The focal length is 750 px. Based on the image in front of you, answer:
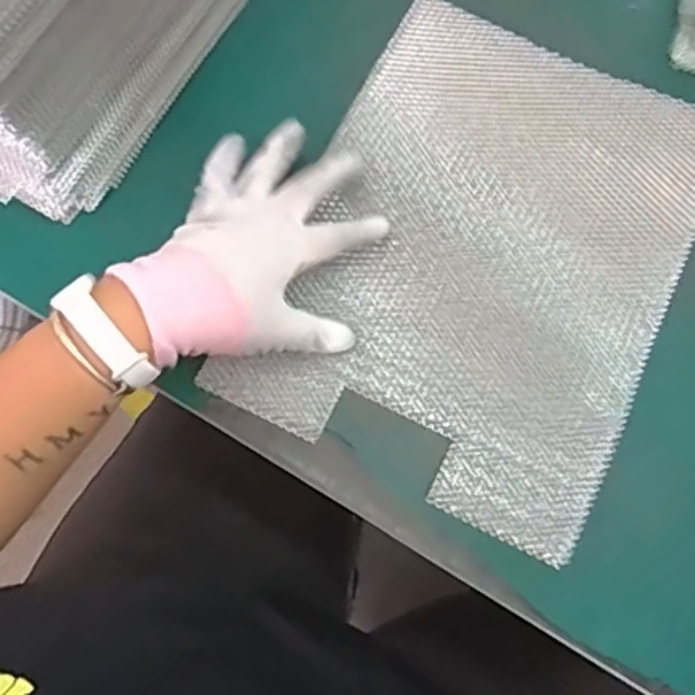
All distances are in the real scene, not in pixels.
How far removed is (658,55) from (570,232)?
167 mm

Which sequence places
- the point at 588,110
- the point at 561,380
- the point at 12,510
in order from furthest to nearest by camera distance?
the point at 588,110, the point at 561,380, the point at 12,510

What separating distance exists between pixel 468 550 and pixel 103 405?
8.94 inches

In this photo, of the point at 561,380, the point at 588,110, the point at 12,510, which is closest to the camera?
the point at 12,510

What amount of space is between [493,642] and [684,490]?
0.737 ft

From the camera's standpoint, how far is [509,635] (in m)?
0.61

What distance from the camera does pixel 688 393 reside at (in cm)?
48.5

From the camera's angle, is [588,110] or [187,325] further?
[588,110]

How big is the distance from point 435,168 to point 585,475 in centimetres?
22.8

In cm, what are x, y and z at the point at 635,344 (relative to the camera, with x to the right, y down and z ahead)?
(18.4, -0.2, 47.2)

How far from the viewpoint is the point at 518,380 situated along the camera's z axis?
468 millimetres

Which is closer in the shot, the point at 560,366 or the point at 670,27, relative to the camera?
the point at 560,366

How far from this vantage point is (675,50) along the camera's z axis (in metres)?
0.53

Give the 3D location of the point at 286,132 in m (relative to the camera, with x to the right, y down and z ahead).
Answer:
(-0.039, -0.139, 0.483)

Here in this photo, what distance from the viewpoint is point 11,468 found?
39.3cm

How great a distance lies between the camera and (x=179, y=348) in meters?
0.41

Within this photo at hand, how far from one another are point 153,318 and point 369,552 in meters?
0.81

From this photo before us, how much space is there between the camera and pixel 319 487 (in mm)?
465

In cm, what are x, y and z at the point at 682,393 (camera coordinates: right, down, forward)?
(22.0, 3.0, 48.7)

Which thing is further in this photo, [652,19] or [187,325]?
[652,19]

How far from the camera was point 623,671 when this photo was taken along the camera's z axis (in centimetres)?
43.4

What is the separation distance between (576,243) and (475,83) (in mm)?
139

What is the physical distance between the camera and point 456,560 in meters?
0.45
